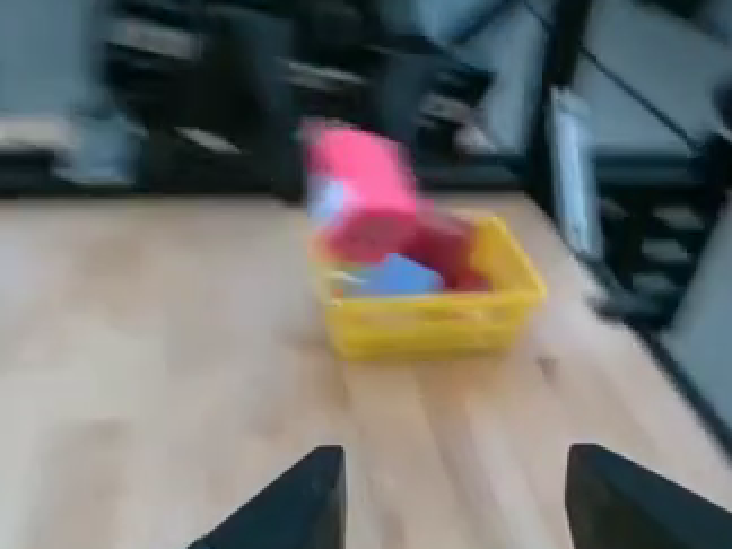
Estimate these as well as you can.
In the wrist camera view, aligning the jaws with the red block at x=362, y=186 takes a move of 0.8 inches to the left and 0.6 inches up.
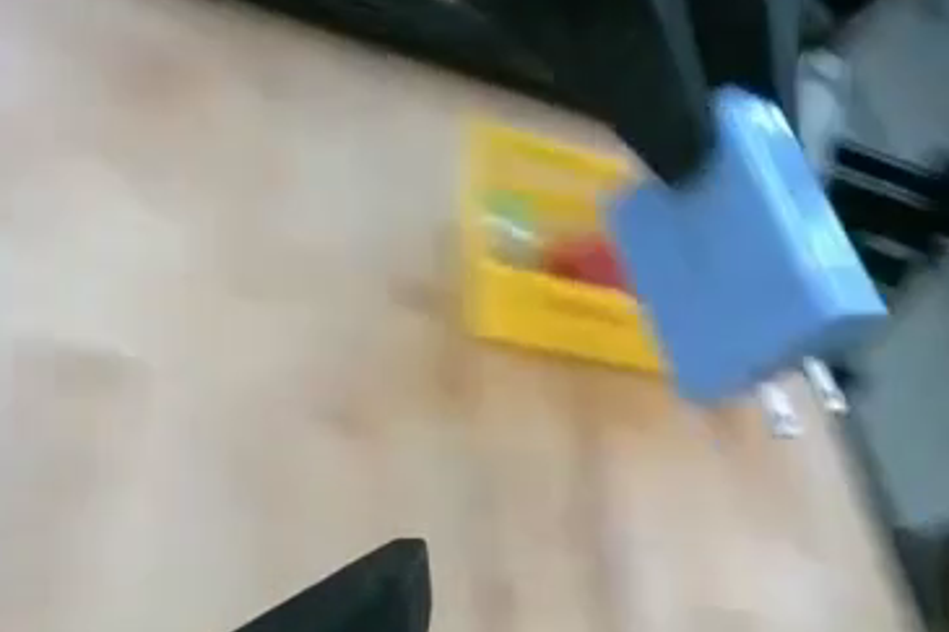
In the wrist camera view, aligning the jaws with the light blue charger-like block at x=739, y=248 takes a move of 0.7 inches to the right and 1.1 inches up.
